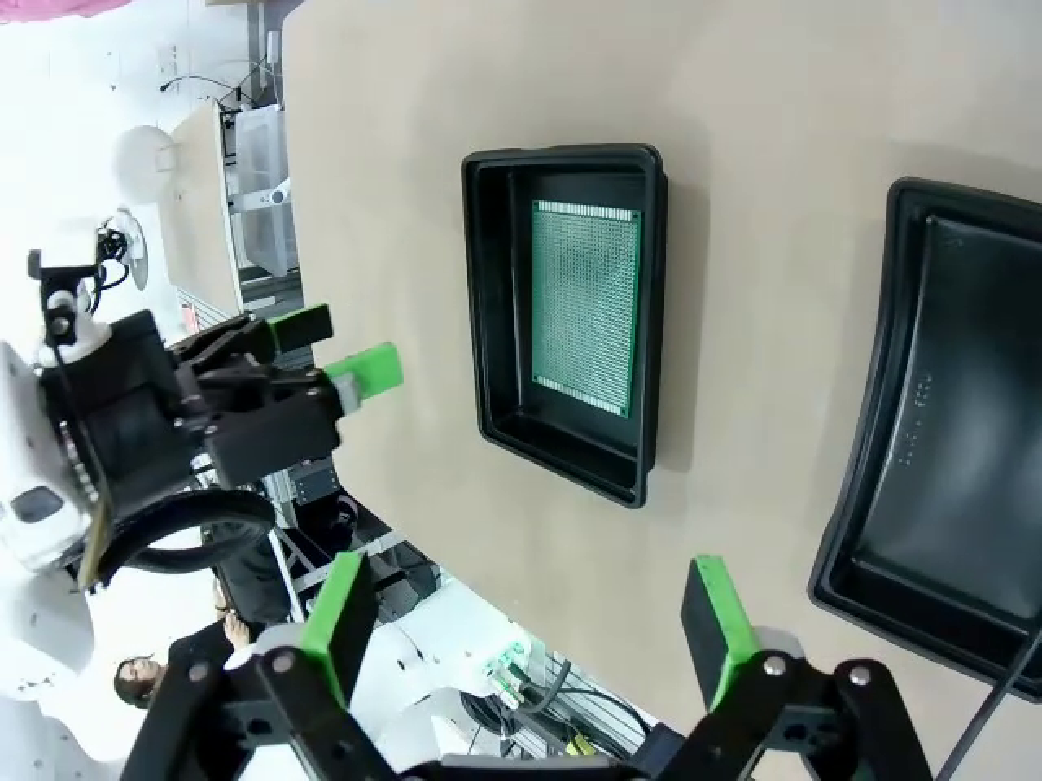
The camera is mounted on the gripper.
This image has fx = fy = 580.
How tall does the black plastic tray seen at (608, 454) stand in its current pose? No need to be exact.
It stands 3 centimeters high.

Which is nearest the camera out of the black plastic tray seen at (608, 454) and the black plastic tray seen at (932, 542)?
Should be the black plastic tray seen at (932, 542).

